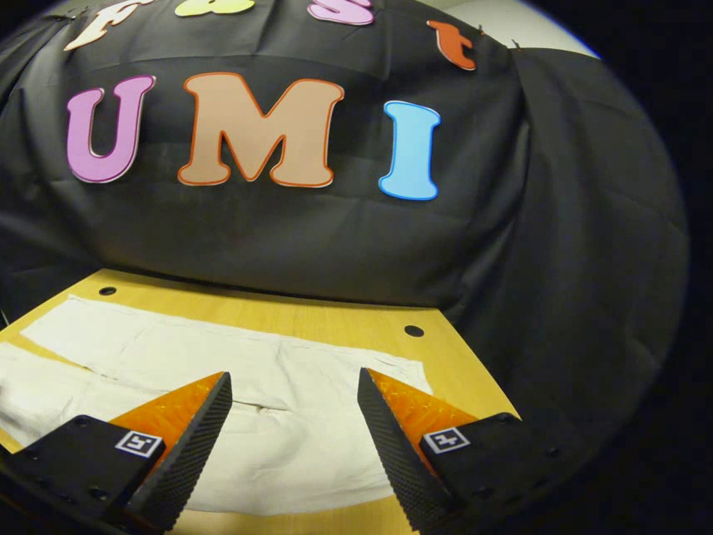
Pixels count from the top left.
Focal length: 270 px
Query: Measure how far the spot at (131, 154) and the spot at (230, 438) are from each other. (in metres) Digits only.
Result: 0.605
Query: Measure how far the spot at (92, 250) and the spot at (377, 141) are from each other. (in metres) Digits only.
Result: 0.775
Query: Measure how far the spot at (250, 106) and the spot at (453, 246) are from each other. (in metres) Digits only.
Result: 0.616
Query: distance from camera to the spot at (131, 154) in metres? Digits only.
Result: 0.347
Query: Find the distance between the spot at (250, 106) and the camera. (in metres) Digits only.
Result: 0.413
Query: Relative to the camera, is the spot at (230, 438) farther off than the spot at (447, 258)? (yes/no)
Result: no
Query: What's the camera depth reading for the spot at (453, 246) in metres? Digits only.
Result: 0.689
